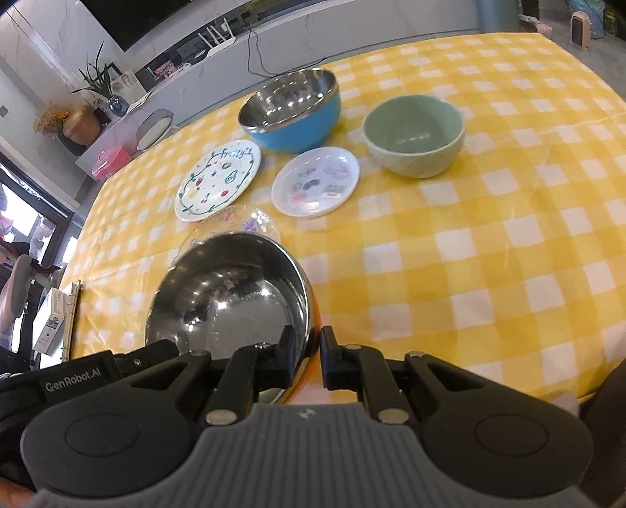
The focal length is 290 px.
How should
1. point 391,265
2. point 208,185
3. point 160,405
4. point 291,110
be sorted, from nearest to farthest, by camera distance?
point 160,405 → point 391,265 → point 291,110 → point 208,185

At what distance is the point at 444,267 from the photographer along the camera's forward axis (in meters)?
0.215

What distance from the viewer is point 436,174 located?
0.243 m

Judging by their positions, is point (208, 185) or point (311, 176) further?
point (208, 185)

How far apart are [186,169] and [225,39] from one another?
4.988 ft

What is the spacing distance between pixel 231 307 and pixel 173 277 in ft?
0.146

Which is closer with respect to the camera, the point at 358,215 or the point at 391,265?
the point at 391,265

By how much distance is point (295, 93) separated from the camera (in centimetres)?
32.9

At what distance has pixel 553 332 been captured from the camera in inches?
6.08

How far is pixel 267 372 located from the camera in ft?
0.289

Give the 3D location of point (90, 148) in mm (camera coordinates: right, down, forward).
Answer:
(-1768, -929, 1749)

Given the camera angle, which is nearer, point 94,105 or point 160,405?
point 160,405

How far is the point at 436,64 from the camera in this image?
1.128ft

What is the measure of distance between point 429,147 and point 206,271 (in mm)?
236

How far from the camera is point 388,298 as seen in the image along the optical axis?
222 millimetres

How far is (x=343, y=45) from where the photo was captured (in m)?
1.271

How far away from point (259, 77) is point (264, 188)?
1.503m

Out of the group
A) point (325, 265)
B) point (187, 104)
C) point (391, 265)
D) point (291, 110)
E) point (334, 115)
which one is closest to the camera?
point (391, 265)

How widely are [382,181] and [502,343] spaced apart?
0.186 metres

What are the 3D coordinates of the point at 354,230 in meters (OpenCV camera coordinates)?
(0.041, -0.030, 0.264)

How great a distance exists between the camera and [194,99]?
153.1 centimetres

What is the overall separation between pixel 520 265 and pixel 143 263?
1.472ft

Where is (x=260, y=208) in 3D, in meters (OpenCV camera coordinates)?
(-0.055, -0.062, 0.325)
